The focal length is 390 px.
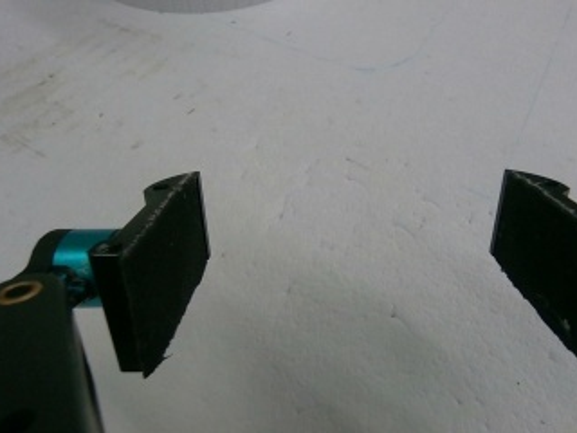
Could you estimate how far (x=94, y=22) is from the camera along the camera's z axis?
0.840ft

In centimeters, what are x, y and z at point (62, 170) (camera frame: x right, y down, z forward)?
(-9.9, -2.0, 17.9)

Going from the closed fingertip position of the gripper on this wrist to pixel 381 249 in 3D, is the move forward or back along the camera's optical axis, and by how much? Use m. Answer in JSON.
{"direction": "forward", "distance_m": 0.035}

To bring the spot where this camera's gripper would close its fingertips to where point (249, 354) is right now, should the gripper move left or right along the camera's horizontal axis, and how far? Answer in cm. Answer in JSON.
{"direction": "left", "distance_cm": 3.0}

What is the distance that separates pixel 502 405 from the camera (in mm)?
112

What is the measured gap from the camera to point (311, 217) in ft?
0.515

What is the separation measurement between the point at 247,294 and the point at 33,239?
0.289 feet

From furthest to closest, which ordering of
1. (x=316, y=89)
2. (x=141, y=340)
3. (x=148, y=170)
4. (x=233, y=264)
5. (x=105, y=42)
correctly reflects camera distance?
(x=105, y=42) > (x=316, y=89) > (x=148, y=170) > (x=233, y=264) > (x=141, y=340)

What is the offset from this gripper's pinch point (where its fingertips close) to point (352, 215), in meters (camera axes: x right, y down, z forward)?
(0.008, -0.007, 0.045)

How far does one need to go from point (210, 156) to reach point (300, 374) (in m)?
0.104

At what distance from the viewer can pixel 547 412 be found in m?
0.110

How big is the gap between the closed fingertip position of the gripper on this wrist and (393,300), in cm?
3.8

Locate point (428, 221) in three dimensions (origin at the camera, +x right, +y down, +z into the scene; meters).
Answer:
(0.056, 0.002, 0.153)

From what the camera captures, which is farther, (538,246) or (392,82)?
(392,82)

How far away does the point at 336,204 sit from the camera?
16.0 cm

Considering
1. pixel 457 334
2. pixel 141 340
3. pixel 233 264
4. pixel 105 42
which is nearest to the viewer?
pixel 141 340

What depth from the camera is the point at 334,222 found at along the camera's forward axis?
0.509 feet

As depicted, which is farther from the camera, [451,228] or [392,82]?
[392,82]

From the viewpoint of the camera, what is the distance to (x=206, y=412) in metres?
0.117

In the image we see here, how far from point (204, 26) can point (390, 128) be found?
142 millimetres

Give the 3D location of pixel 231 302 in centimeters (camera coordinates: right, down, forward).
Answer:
(-1.9, 3.0, 13.8)

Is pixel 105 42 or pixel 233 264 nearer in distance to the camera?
pixel 233 264

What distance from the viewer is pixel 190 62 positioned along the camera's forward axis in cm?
22.5

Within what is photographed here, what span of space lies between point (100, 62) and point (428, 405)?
0.235 metres

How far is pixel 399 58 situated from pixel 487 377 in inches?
6.88

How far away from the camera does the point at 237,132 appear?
0.619ft

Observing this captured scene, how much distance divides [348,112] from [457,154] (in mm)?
56
